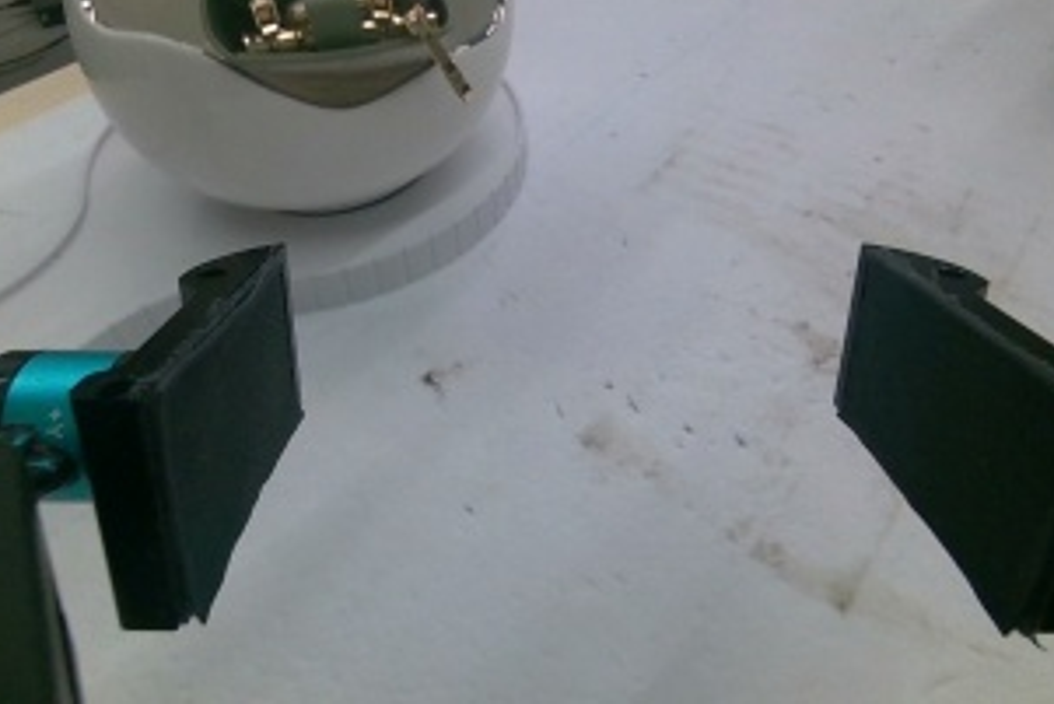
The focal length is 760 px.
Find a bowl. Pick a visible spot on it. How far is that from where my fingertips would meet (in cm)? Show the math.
Where the fingertips would meet: pixel (565, 334), depth ≈ 11.4 cm
Bowl: pixel (288, 127), depth ≈ 20.3 cm
Ahead = object depth − fingertip depth = 20.3 − 11.4 = 8.9 cm
Right of the fingertips ≈ -6.6 cm
Down from the fingertips ≈ -4.9 cm
Total distance = √(ahead² + right² + down²) = √(8.9² + (-6.6)² + (-4.9)²) = 12.1 cm
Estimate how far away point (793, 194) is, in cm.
28.2
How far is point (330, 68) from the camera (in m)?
0.195
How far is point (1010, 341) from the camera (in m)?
0.078
